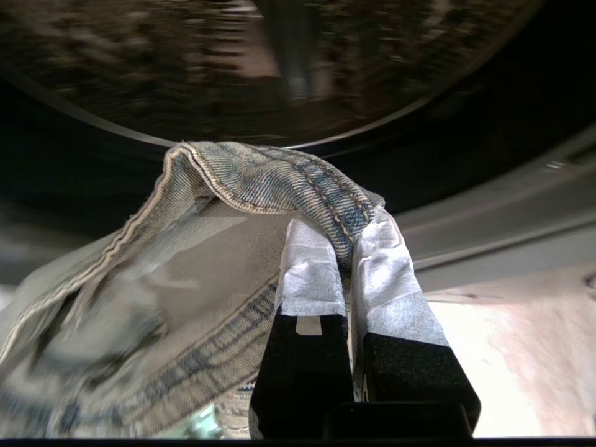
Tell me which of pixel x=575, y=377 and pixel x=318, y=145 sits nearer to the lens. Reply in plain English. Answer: It's pixel x=318, y=145.
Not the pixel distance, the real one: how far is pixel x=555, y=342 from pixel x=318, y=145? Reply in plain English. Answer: Close to 91.8 centimetres.
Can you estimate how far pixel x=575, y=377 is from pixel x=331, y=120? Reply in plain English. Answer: Looks like 97.9 centimetres.
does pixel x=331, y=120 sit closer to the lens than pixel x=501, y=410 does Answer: Yes.
